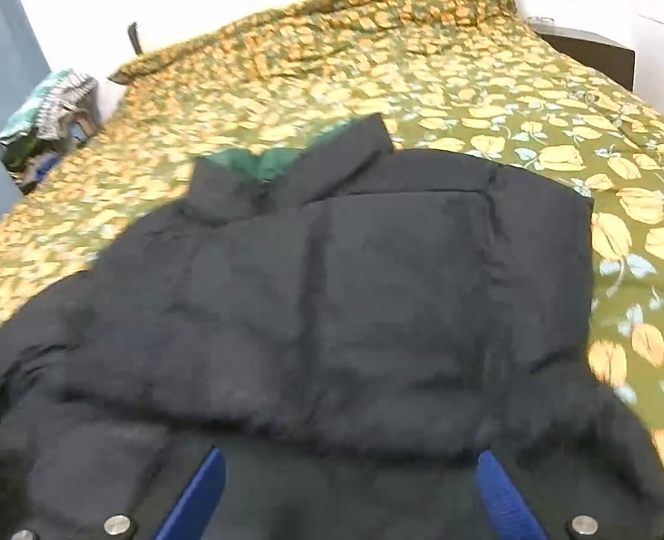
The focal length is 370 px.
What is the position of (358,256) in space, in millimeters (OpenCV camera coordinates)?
(17, -9, 250)

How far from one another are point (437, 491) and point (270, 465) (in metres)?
0.077

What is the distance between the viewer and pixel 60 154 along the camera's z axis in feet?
5.426

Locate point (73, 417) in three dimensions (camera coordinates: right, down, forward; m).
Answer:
(-0.198, 0.098, 0.215)

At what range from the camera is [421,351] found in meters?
0.183

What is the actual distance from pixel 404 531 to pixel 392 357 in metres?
0.088

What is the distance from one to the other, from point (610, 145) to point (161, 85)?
152.2 centimetres

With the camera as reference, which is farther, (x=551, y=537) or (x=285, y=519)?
(x=285, y=519)

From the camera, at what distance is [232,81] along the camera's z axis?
3.213ft

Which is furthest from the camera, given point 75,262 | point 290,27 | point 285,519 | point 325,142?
point 290,27

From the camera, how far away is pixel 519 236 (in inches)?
8.81

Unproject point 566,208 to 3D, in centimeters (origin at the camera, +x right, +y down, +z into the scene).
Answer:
(16.8, -5.3, 23.2)

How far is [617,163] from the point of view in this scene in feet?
0.936

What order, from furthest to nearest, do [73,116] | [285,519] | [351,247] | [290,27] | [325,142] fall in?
1. [73,116]
2. [290,27]
3. [325,142]
4. [351,247]
5. [285,519]

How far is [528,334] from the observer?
6.75 inches

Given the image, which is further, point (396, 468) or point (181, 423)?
point (181, 423)

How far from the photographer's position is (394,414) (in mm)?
160

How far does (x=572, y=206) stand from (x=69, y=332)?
44.7 centimetres

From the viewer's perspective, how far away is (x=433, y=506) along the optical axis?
0.395ft

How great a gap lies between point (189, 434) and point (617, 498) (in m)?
0.217

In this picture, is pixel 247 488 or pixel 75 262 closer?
pixel 247 488

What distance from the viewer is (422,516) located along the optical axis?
11.8 cm
